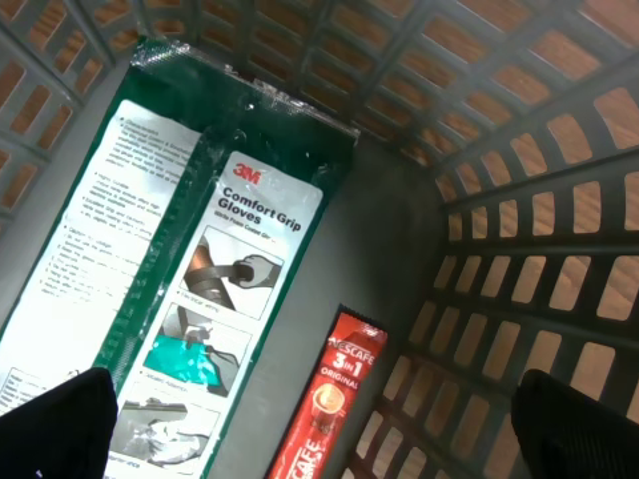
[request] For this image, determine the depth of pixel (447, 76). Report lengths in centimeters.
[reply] 19.8 cm
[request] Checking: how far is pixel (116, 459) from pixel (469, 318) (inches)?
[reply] 8.2 in
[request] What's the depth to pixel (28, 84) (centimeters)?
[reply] 20.9 cm
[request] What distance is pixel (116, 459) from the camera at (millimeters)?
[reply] 237 mm
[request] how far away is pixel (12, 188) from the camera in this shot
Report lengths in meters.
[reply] 0.226 m
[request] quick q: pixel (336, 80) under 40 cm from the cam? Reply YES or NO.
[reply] YES
